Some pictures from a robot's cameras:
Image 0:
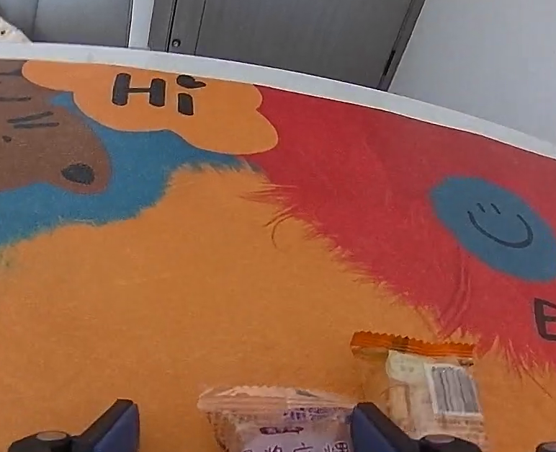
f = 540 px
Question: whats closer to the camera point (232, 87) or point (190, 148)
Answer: point (190, 148)

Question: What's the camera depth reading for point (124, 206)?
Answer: around 23cm

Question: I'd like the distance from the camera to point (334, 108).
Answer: around 35cm

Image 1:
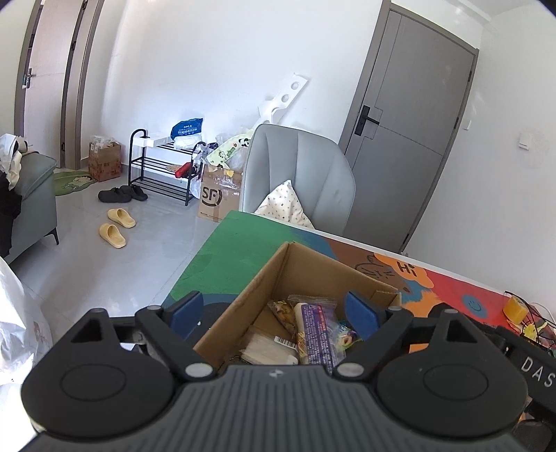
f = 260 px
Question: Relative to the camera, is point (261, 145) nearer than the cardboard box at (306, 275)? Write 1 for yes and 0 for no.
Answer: 0

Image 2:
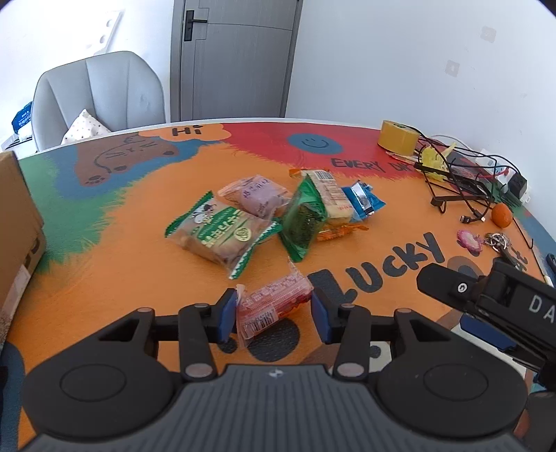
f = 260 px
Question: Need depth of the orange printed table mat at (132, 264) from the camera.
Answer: around 18cm

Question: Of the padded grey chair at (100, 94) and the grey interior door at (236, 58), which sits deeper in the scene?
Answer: the grey interior door

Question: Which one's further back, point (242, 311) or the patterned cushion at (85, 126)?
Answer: the patterned cushion at (85, 126)

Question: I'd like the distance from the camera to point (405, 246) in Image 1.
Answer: around 205cm

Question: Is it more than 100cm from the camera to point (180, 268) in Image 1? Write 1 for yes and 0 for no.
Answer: 1

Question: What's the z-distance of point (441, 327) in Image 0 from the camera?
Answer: around 23cm

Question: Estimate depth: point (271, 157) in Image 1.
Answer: around 86cm

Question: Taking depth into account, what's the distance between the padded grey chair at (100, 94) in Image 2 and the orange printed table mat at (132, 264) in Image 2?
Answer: around 79cm

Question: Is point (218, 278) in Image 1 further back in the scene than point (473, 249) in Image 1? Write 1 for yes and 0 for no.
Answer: 0

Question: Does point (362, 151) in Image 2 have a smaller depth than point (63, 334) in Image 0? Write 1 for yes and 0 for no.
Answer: 0

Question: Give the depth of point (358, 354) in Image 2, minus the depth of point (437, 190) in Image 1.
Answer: -167cm

